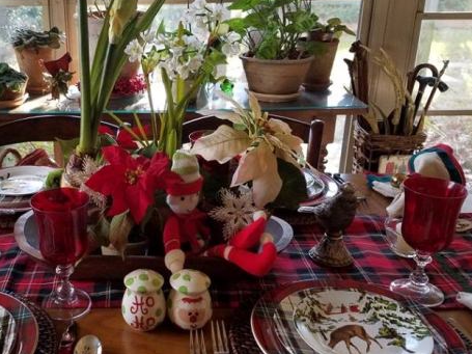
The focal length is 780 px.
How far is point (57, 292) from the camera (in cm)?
121.9
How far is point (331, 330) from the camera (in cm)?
109.4
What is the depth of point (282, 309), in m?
1.132
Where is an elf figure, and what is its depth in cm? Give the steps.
Pixel: (198, 229)
Opposite edges: (166, 190), (266, 273)
Apparent span = √((266 − 166)² + (273 − 190)²) = 130 px
Physical span ≈ 19.3 cm
Distance from the camera = focal length × physical span / apparent span = 780 × 19.3 / 130 = 115.8 cm
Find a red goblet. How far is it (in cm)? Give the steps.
Pixel: (63, 246)
Opposite edges: (59, 188), (68, 319)
Apparent span = √((68 − 59)² + (319 − 188)²) = 131 px
Physical span ≈ 19.1 cm
Distance from the camera = focal length × physical span / apparent span = 780 × 19.1 / 131 = 113.7 cm
